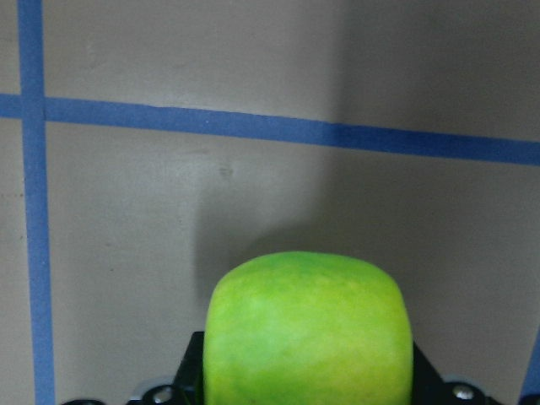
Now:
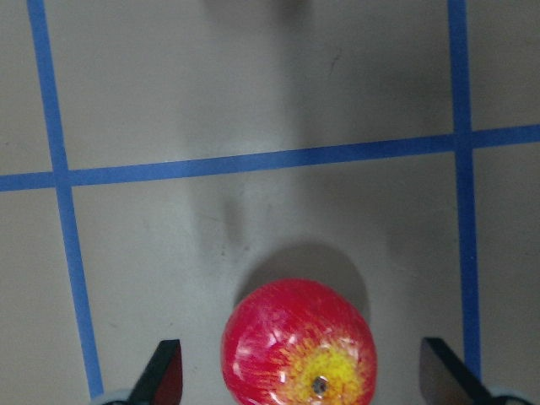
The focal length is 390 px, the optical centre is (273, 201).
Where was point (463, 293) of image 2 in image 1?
[32, 304]
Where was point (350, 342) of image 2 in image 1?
out of view
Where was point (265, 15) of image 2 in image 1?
out of view
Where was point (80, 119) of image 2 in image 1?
out of view
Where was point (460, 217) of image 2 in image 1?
[25, 209]
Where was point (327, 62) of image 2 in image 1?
out of view
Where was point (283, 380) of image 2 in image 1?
out of view
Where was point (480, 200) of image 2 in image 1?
[52, 191]
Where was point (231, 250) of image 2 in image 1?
out of view
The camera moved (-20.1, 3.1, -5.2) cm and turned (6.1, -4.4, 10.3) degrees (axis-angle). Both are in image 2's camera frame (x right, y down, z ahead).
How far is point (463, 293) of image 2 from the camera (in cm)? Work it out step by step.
In image 1: (32, 304)
Lens distortion: small
With the camera's turn undone = (32, 304) rotated by (-6.1, 4.4, -10.3) degrees = (88, 384)
Parallax in x = 88 - 463 = -375 px
Pixels from centre = 88 - 273 = -185 px
Depth = (focal length · move right - pixels from centre · move ahead) / parallax = (390 · (-20.1) - (-185) · (-5.2)) / (-375) = (-7839 - 962) / (-375) = -8801 / (-375) = 23.5 cm
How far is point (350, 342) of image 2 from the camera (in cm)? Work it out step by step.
In image 1: out of view, so can't triangulate
Depth ≈ 17.8 cm
